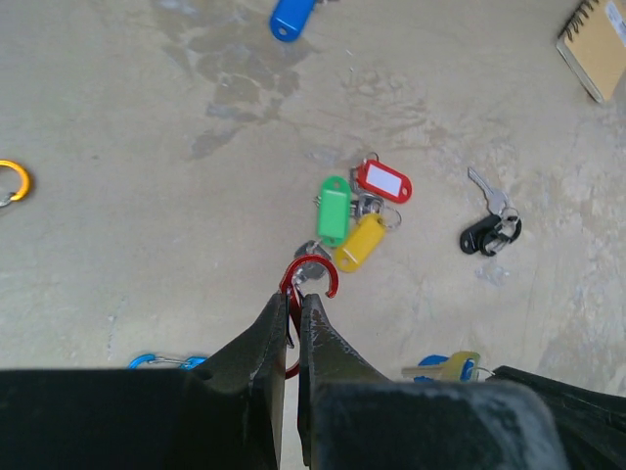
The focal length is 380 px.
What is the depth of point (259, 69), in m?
0.25
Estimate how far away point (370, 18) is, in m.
0.29
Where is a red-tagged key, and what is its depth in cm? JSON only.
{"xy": [377, 178], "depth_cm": 27.6}
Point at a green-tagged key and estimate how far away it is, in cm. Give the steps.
Location: (334, 217)
Opposite edges: (332, 246), (336, 177)
Size in the image = √((336 - 332)² + (246 - 177)²) = 69 px
True size ≈ 4.8 cm
Distance = focal length × true size / size in the image = 380 × 4.8 / 69 = 26.4 cm
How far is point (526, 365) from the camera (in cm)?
33.0
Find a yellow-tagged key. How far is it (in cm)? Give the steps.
Location: (350, 255)
Opposite edges: (350, 234), (371, 251)
Size in the image = √((371 - 350)² + (251 - 234)²) = 27 px
True size ≈ 2.0 cm
Distance = focal length × true size / size in the image = 380 × 2.0 / 27 = 28.1 cm
